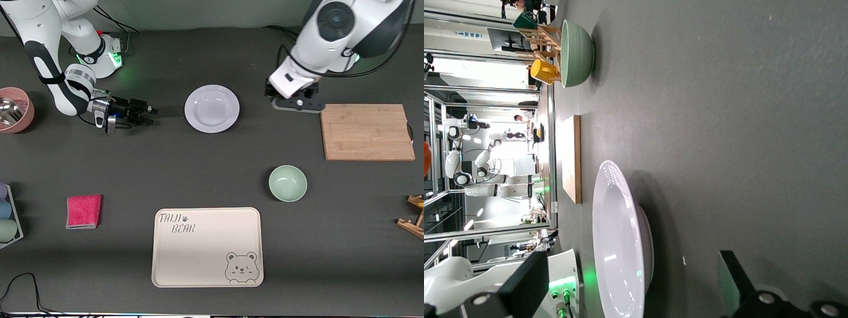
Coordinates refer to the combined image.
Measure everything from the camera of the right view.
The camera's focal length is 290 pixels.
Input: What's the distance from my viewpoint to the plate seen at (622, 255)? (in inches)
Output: 15.8 inches from the camera.
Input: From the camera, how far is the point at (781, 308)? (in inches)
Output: About 3.8 inches from the camera.
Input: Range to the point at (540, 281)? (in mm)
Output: Maybe 144 millimetres.
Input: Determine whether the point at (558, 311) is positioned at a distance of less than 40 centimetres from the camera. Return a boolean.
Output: false
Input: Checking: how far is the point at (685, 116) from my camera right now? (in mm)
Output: I'd estimate 253 millimetres.
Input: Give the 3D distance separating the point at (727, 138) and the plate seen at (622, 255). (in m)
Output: Around 0.264 metres.
